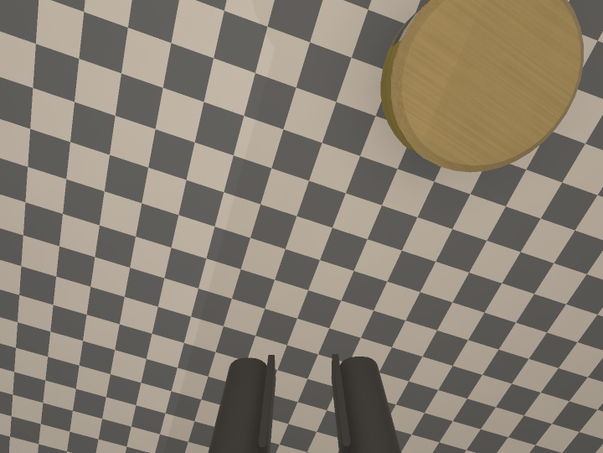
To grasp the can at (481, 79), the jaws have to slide right.
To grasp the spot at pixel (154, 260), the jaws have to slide left.
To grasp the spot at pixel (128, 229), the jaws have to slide left.
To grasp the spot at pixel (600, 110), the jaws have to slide right.
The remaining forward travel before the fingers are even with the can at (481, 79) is 8.0cm.
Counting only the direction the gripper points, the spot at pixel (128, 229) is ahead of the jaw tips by 11.8cm.
